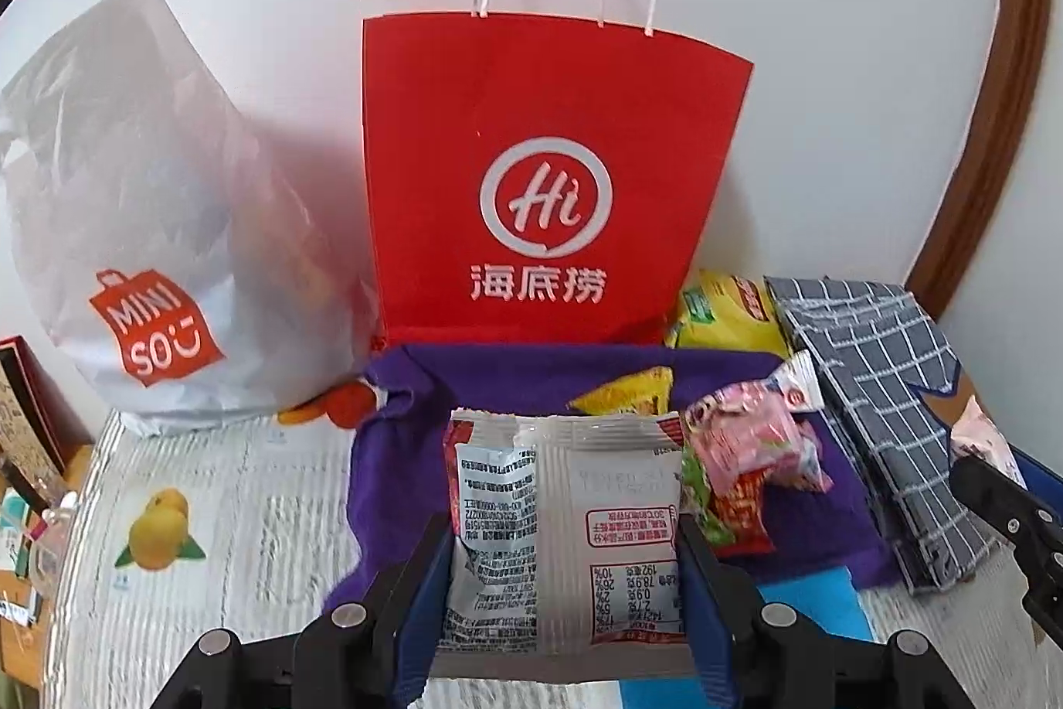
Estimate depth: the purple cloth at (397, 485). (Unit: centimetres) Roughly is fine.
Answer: 27 cm
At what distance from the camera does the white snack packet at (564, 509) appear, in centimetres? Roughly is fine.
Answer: 11 cm
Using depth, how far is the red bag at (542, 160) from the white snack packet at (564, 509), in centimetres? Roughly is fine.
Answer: 23 cm
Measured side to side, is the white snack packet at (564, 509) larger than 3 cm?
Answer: yep
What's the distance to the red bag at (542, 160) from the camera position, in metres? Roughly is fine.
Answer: 0.26 m
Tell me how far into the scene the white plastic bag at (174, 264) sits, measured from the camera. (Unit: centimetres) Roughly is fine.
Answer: 19 cm
